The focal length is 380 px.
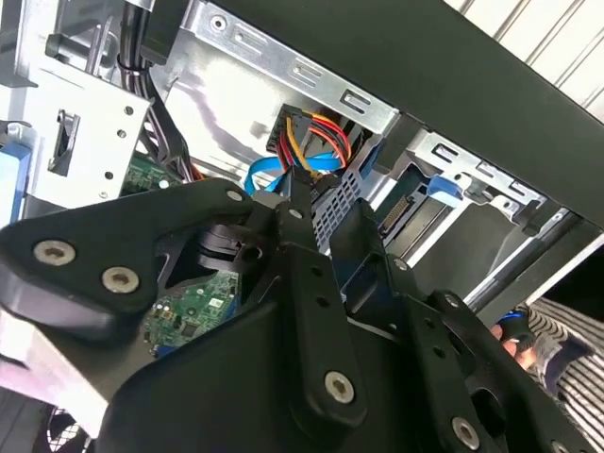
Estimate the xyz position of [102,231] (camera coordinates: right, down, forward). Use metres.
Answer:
(-0.041, 0.002, 0.077)

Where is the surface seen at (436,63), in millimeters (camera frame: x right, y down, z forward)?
(48, -57, 132)

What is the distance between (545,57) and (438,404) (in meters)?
0.354

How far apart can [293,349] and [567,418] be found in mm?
71

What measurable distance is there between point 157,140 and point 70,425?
301mm

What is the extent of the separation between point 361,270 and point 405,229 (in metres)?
0.083

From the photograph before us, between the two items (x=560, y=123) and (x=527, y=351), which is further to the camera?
(x=527, y=351)

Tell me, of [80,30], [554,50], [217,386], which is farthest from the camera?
[554,50]

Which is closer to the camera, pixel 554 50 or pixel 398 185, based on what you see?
pixel 398 185

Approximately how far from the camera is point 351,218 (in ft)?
0.490

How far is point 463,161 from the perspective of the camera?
6.40 inches

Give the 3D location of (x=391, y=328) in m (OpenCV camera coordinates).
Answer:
(0.024, 0.028, 0.100)

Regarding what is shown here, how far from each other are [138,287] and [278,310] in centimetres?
3.1

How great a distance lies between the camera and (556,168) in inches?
6.50

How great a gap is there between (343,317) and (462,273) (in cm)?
18.2

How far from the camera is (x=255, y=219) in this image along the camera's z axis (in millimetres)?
116

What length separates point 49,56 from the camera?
0.128m

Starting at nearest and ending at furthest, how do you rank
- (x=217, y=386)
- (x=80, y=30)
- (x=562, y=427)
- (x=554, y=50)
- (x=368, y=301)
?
(x=217, y=386) → (x=562, y=427) → (x=368, y=301) → (x=80, y=30) → (x=554, y=50)

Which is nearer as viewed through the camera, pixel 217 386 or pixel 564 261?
pixel 217 386

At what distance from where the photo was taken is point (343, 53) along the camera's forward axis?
0.417 feet

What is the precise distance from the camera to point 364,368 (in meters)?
0.082

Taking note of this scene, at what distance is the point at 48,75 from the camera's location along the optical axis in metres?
0.131

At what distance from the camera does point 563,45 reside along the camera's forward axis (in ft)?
1.027
